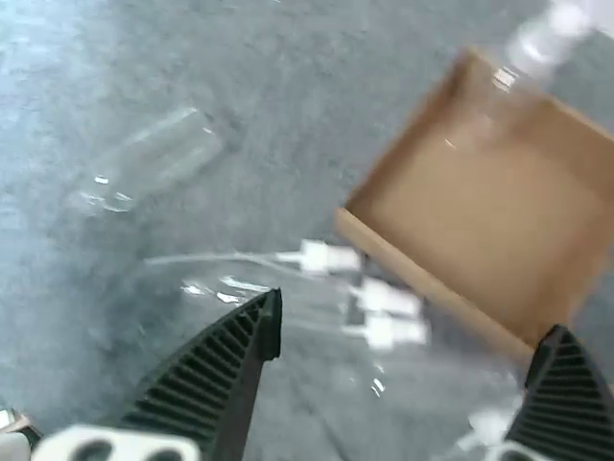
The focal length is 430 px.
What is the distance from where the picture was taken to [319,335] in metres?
0.304

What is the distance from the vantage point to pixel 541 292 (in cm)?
30.6

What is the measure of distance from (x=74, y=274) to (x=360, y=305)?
20.8 cm

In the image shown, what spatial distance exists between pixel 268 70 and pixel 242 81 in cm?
2.3

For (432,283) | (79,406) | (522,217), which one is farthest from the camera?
(522,217)

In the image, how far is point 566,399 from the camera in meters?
0.091

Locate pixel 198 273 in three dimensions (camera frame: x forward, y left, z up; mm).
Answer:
(315, 86, -31)

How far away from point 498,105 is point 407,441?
0.235m

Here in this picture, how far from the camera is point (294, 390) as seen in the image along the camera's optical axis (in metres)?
0.296

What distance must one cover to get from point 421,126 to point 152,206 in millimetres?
215

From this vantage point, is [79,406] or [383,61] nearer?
[79,406]

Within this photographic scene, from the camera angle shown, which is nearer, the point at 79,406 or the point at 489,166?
the point at 79,406

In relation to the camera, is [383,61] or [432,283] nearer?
[432,283]

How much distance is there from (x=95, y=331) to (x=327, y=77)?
0.858ft

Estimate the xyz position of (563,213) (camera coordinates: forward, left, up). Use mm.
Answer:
(328, -186, 13)

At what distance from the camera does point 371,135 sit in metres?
0.343

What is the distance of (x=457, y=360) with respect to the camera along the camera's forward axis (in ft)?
0.991

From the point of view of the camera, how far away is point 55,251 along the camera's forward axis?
31.9 centimetres

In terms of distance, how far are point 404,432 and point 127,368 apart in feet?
0.636

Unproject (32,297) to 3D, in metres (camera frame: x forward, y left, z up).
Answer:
(0.311, 0.204, -0.048)

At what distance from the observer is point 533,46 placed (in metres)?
0.224

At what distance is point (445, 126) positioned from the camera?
343 millimetres

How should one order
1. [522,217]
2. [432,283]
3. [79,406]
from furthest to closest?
[522,217], [79,406], [432,283]
